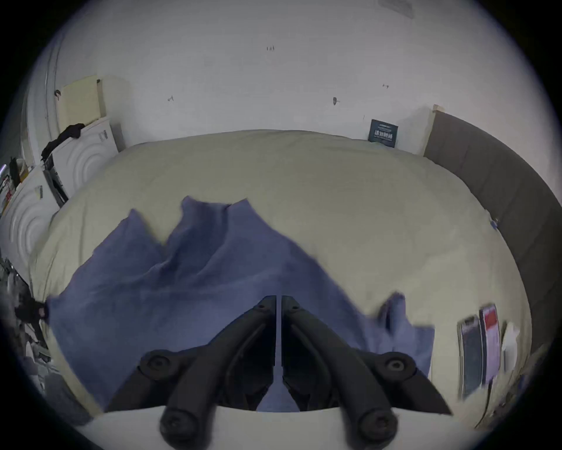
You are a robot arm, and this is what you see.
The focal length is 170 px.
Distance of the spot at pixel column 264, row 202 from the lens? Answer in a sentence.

I'd estimate 31.6 cm.

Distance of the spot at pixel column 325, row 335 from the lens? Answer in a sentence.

I'd estimate 6.3 cm.

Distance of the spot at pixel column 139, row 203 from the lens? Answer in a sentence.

I'd estimate 32.3 cm.

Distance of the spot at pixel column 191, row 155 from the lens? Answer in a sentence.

I'd estimate 53.6 cm.

